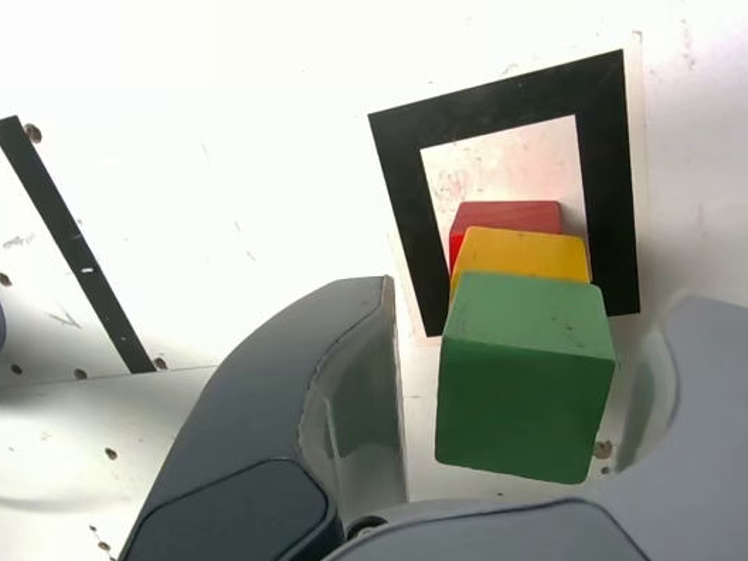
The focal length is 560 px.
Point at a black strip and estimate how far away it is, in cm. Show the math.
Location: (10, 135)
Opposite edges: (2, 120), (142, 372)
Size in pixels = sqrt((142 - 2)**2 + (372 - 120)**2) = 288 px
Physical size ~ 14.9 cm
Depth = focal length * physical size / size in pixels = 560 * 14.9 / 288 = 29.0 cm
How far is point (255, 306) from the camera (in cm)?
28.9
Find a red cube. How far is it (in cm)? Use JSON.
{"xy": [520, 216], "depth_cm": 21.8}
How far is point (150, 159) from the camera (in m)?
0.260
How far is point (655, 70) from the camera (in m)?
0.195
